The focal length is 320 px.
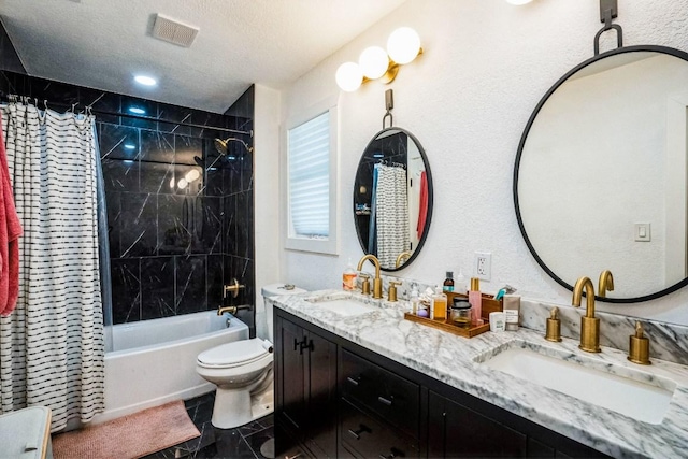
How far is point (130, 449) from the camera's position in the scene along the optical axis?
188 cm

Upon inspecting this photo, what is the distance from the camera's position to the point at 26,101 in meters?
1.97

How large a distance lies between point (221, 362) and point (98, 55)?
2.26 m

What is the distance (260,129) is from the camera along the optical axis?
2.77 m

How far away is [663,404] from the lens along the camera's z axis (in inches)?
31.3

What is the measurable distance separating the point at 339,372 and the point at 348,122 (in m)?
1.51

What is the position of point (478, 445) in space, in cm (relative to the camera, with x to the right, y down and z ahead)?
(34, 55, 82)

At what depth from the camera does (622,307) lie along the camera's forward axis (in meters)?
1.03

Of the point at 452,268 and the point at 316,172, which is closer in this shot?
the point at 452,268

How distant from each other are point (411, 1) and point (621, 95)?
1145mm

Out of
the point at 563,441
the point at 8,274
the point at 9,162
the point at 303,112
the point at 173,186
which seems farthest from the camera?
the point at 173,186

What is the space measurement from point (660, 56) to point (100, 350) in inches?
123

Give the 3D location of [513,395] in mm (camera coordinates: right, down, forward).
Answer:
(400, 391, 762)

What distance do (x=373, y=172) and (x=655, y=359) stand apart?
1.42m

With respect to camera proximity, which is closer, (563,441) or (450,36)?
(563,441)

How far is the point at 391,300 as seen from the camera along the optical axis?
1687 mm

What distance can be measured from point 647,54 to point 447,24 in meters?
0.82

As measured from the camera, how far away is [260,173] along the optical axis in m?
2.78

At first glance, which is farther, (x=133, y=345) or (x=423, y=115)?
(x=133, y=345)

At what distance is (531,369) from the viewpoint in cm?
106

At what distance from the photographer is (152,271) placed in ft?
10.1

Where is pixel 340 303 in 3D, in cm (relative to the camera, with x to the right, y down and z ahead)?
(-2, 42, 182)

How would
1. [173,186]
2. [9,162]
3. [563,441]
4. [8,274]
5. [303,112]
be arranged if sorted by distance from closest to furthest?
[563,441] → [8,274] → [9,162] → [303,112] → [173,186]
